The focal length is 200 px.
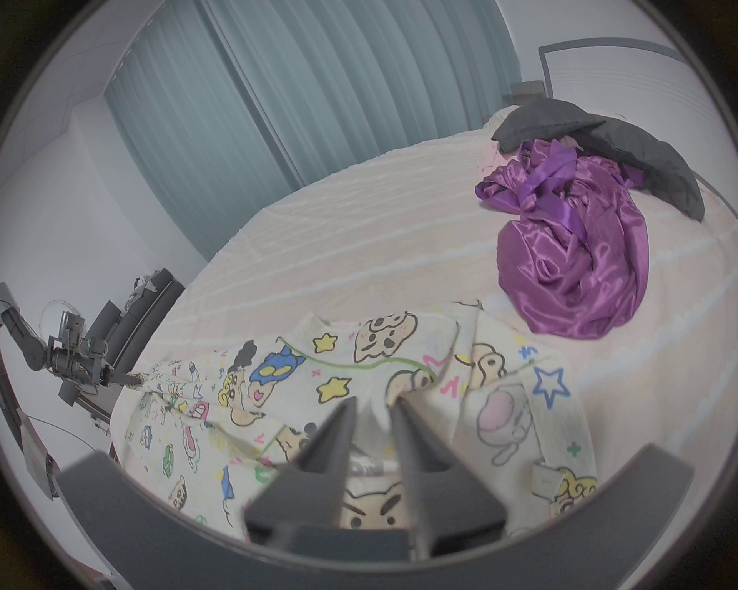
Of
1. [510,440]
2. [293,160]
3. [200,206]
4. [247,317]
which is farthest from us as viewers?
[200,206]

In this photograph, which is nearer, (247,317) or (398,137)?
(247,317)

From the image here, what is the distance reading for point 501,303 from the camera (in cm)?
14.3

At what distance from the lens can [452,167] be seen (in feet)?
1.346

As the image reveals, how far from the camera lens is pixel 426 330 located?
0.384ft

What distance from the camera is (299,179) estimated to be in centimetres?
130.2

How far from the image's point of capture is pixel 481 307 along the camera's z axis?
0.470 feet

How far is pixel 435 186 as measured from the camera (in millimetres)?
355

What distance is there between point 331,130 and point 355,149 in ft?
0.655

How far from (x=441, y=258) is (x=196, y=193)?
2.228 meters

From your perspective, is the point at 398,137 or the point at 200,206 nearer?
the point at 398,137

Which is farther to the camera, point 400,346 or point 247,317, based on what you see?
point 247,317

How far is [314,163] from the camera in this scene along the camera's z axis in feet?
3.973

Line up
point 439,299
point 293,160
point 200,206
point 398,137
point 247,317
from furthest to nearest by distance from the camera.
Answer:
point 200,206 > point 293,160 > point 398,137 > point 247,317 > point 439,299

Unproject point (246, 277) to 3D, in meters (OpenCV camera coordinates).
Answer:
(-0.273, -0.039, 0.401)

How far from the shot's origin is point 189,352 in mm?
284

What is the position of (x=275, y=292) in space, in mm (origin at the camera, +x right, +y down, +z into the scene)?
(-146, -4, 296)

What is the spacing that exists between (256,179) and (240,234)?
77.6 cm

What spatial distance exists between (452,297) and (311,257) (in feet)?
0.813

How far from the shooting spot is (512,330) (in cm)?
11.3

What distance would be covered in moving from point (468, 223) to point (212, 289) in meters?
0.615

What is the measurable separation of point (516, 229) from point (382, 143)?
132.0 centimetres

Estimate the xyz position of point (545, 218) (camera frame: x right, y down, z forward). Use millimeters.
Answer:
(163, -70, 139)
